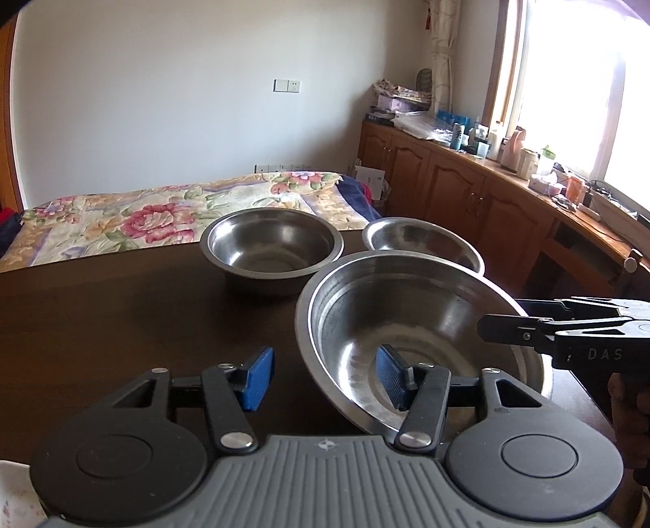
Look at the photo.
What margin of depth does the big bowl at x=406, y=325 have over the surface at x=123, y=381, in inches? 2.3
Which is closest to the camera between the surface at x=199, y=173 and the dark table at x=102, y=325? dark table at x=102, y=325
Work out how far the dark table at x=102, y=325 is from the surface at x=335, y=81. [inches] 80.0
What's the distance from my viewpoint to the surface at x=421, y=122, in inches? 61.9
